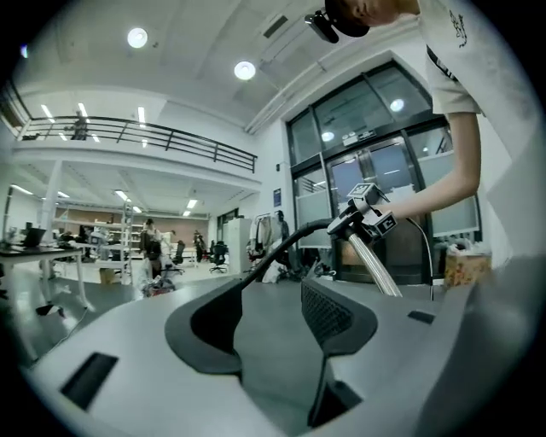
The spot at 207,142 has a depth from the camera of 131.9 in.
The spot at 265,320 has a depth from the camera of 49.2 in.
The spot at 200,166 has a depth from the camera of 112.7 in.
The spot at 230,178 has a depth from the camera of 136.5 in.
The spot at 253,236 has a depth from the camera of 136.6 in.
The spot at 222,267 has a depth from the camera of 190.3 in.
